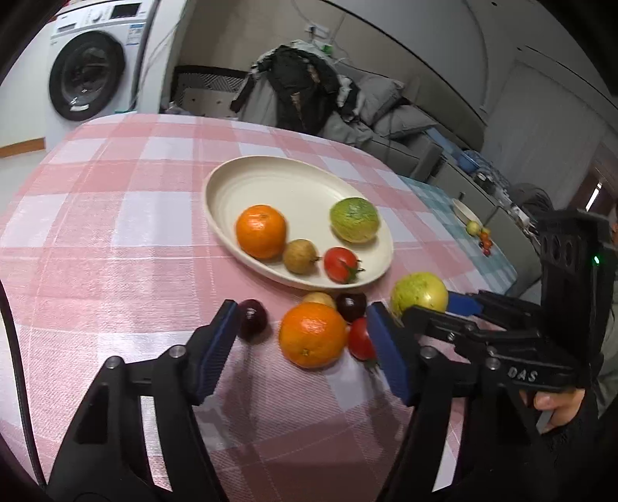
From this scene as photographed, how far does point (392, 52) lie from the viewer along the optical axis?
6.181 feet

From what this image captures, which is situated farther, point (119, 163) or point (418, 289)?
point (119, 163)

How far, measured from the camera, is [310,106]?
108.4 cm

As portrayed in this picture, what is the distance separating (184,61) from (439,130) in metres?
3.164

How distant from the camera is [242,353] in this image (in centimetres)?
15.9

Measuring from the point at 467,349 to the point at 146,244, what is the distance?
0.871ft

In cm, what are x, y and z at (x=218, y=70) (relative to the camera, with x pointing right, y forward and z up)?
(-74.4, 157.9, 152.3)

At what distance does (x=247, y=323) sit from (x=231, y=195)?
0.554ft

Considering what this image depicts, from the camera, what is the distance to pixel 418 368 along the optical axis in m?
0.068

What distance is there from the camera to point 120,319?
5.30 inches

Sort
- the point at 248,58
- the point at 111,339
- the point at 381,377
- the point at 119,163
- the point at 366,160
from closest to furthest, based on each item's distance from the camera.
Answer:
the point at 111,339 < the point at 381,377 < the point at 119,163 < the point at 366,160 < the point at 248,58

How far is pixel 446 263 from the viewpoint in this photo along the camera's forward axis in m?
0.330

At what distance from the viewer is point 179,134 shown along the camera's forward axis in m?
0.364

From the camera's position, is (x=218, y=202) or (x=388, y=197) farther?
(x=388, y=197)

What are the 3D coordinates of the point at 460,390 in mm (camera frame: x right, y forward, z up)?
(55, 58, -52)

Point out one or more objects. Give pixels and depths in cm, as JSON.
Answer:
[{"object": "small brown fruit", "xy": [299, 256], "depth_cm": 21.3}, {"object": "yellow-green fruit", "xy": [419, 295], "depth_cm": 14.6}, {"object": "cream plate", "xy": [270, 182], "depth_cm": 32.0}, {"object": "tomato", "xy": [361, 344], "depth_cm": 17.5}, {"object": "pink checked cloth", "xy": [116, 232], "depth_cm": 18.3}, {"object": "green fruit", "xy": [353, 219], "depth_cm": 25.3}]

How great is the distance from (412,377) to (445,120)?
375.9cm

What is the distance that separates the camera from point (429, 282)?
0.150m
